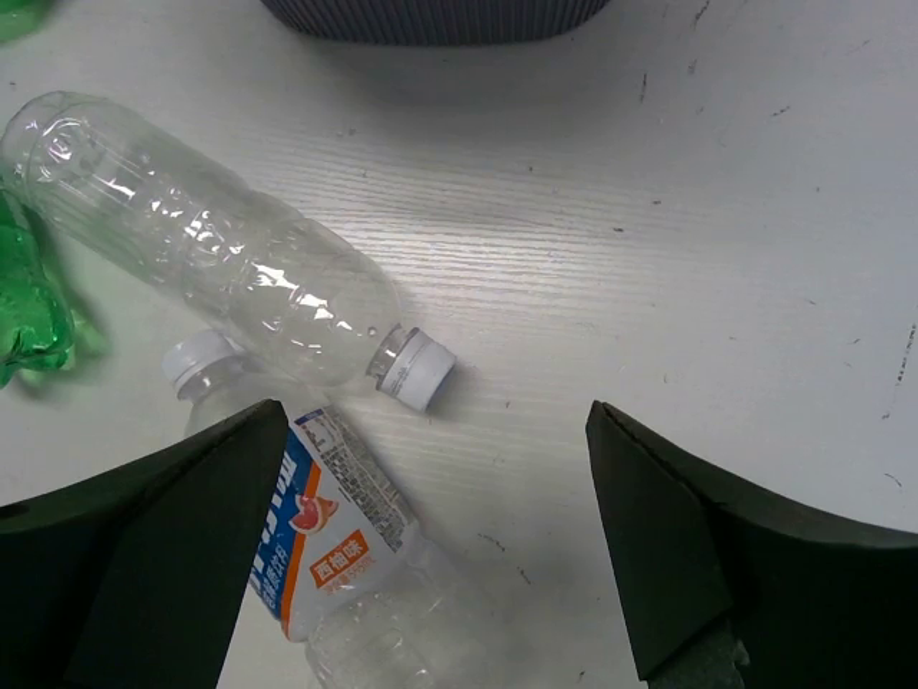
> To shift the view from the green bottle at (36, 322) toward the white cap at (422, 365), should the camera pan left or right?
right
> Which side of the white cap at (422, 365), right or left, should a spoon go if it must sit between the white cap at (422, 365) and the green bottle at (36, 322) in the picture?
left
